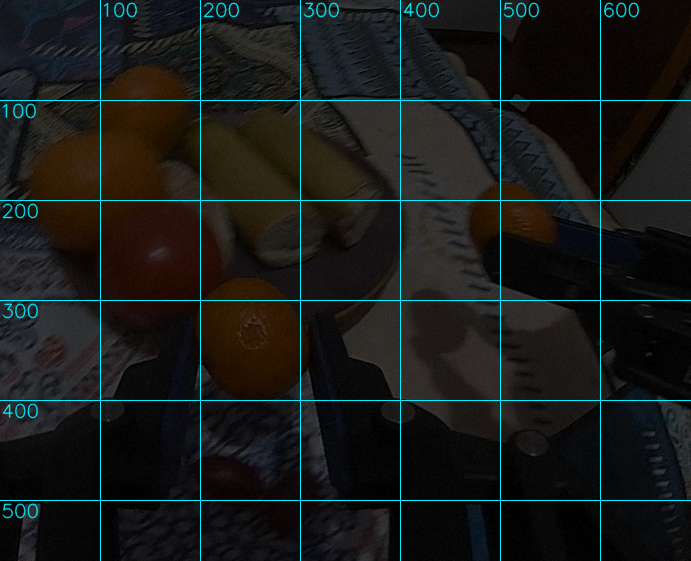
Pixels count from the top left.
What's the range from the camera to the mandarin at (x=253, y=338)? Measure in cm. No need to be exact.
From the lens, the mandarin at (x=253, y=338) is about 11 centimetres away.
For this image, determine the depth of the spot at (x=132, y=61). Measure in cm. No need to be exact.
From the viewpoint of this photo, the spot at (x=132, y=61) is 31 centimetres away.
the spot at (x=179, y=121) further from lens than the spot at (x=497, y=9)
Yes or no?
no
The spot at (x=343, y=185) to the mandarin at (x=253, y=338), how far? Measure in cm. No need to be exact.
The Euclidean distance from the spot at (x=343, y=185) to the mandarin at (x=253, y=338) measures 14 centimetres.
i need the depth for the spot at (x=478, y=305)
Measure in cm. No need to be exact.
The spot at (x=478, y=305) has a depth from the camera of 26 centimetres.
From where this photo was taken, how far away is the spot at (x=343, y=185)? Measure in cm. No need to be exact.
The z-distance from the camera to the spot at (x=343, y=185) is 23 centimetres.
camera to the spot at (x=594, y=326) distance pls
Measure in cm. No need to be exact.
The distance from the camera to the spot at (x=594, y=326) is 12 centimetres.
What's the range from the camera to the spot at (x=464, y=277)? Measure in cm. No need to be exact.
From where the picture was taken, the spot at (x=464, y=277) is about 27 centimetres away.
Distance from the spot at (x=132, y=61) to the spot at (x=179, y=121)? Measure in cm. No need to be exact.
The spot at (x=179, y=121) and the spot at (x=132, y=61) are 14 centimetres apart.
